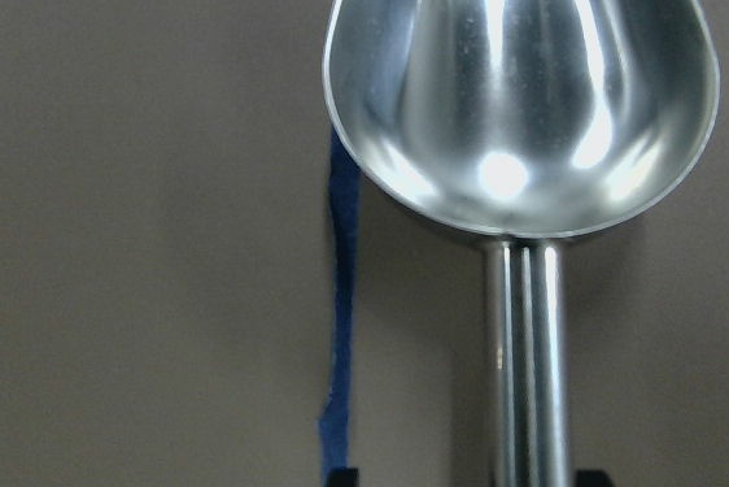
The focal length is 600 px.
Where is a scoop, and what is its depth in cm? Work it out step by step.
Pixel: (520, 64)
Endpoints: (369, 175), (685, 175)
Apparent size = 685 - 369 = 316 px
Actual size: about 8.9 cm
Distance from the camera = focal length * actual size / apparent size = 600 * 8.9 / 316 = 16.9 cm
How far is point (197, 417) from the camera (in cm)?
18.1
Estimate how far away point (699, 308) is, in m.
0.179
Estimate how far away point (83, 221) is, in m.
0.193
